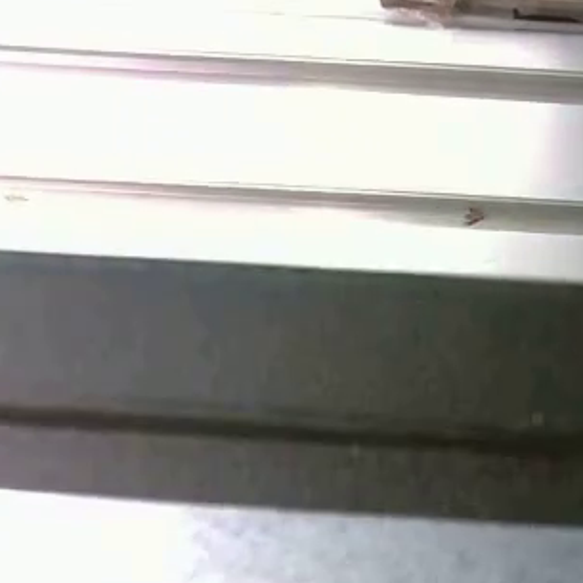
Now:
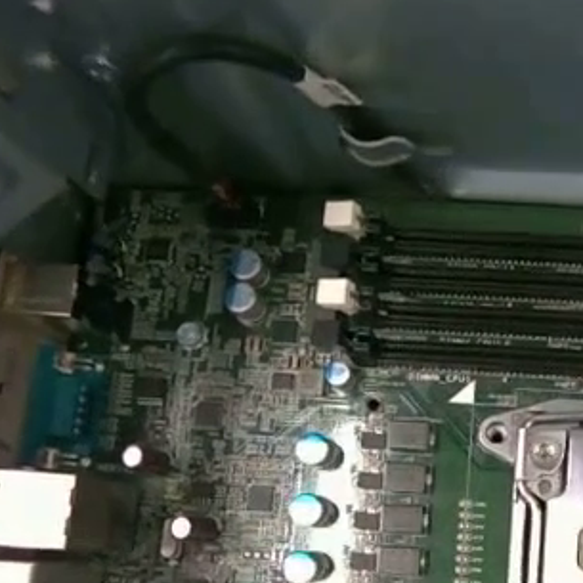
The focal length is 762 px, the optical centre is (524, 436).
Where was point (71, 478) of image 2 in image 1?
out of view
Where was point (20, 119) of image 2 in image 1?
out of view
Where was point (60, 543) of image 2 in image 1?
out of view
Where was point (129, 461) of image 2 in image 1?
out of view
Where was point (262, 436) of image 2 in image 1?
out of view
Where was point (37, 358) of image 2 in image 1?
out of view
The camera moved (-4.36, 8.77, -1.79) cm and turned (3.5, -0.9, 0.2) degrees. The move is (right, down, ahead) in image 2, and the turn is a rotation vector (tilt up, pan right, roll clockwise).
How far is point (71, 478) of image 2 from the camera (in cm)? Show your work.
Match in image 1: out of view, so can't triangulate
Depth by eye ≈ 16.3 cm
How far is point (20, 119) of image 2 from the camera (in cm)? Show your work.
Match in image 1: out of view, so can't triangulate
Depth by eye ≈ 14.0 cm
